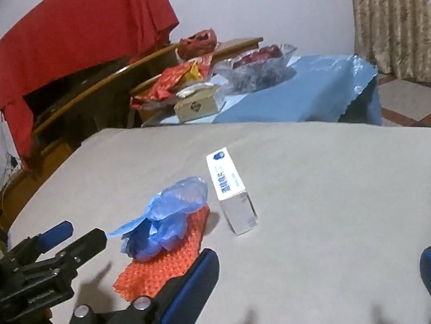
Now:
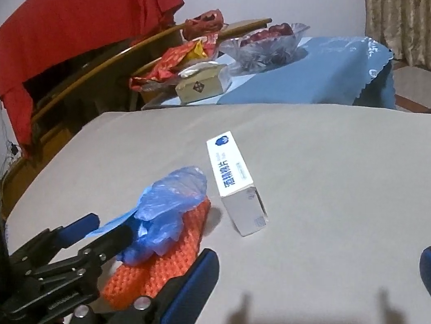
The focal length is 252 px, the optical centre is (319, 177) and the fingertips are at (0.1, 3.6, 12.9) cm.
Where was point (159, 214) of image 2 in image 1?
[168, 215]
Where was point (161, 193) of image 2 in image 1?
[169, 199]
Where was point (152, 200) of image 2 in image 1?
[161, 204]
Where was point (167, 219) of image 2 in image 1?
[174, 220]
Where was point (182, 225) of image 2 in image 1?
[186, 225]
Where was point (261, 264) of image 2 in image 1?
[253, 258]
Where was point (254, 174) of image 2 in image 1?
[247, 183]
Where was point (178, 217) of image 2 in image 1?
[183, 219]
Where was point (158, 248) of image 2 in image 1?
[167, 244]
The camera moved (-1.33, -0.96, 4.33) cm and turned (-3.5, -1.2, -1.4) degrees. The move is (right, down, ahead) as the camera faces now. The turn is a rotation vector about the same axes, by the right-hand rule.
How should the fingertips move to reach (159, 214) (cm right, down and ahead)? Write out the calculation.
Match in image 1: (168, 215)
Lens distortion: large, but it has little effect on this depth
With the camera's turn undone = (168, 215) rotated by (3.5, 1.2, 1.4) degrees = (175, 195)
Disparity in y = 195 - 214 = -19 px
Pixels from centre = 195 - 177 = 18 px
Depth = (focal length · move down - pixels from centre · move ahead) / disparity = (252 · (-0.96) - 18 · 4.33) / (-19) = (-241.92 - 77.94) / (-19) = -319.86 / (-19) = 16.8 cm
Right of the camera ≈ -12.6 cm
Down from the camera ≈ 2.9 cm
From the fingertips = (right, down, depth) - fingertips = (-12.6, 2.9, 16.8) - (0.1, 3.6, 12.9) = (-12.7, -0.7, 3.9) cm
Between the fingers? no
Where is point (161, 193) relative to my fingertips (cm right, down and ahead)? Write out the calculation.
Match in image 1: (169, 199)
Lens distortion: large, but it has little effect on this depth
With the camera's turn undone = (169, 199) rotated by (3.5, 1.2, 1.4) degrees = (176, 180)
Disparity in x = 176 - 161 = 15 px
Pixels from centre = 176 - 319 = -143 px
Depth = (focal length · move right - pixels from centre · move ahead) / disparity = (252 · (-1.33) - (-143) · 4.33) / 15 = (-335.16 - (-619.19)) / 15 = 284.03 / 15 = 18.9 cm
Right of the camera ≈ -13.9 cm
Down from the camera ≈ 1.4 cm
From the fingertips = (right, down, depth) - fingertips = (-13.9, 1.4, 18.9) - (0.1, 3.6, 12.9) = (-14.0, -2.2, 6.0) cm
Between the fingers? no
